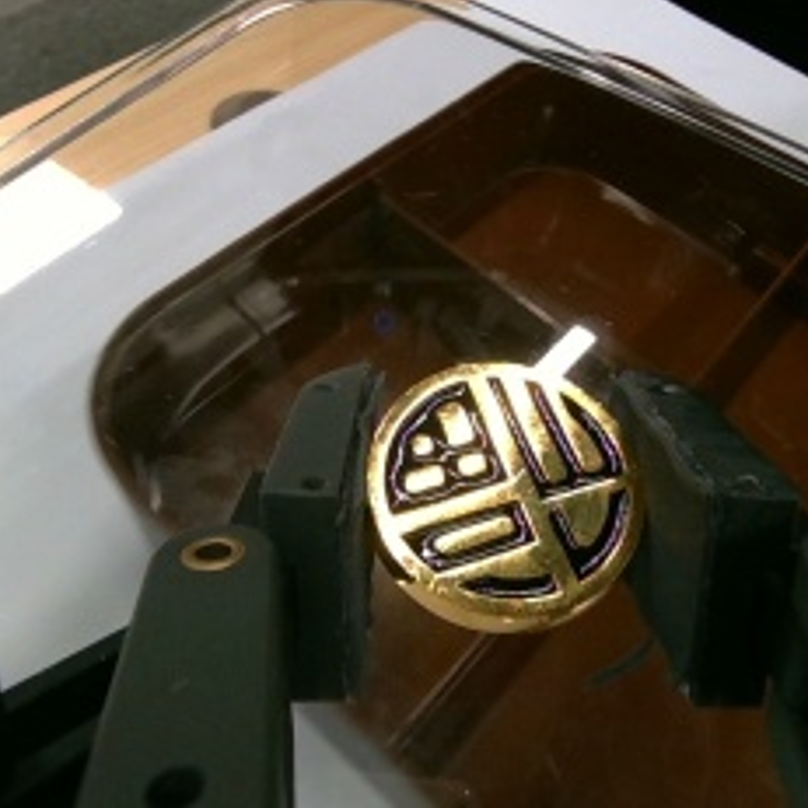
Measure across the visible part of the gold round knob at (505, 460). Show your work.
Real size: about 3.4 cm
Edges: (505, 362), (505, 631)
Size in the image = 631 - 362 = 269 px
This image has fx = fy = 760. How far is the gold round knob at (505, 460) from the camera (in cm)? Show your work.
Distance from the camera = focal length * real size / size in the image = 760 * 3.4 / 269 = 9.6 cm
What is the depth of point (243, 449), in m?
0.256
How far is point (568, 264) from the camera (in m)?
0.316
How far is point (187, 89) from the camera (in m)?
0.377
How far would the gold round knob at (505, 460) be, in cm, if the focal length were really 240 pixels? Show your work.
Distance from the camera = focal length * real size / size in the image = 240 * 3.4 / 269 = 3.0 cm
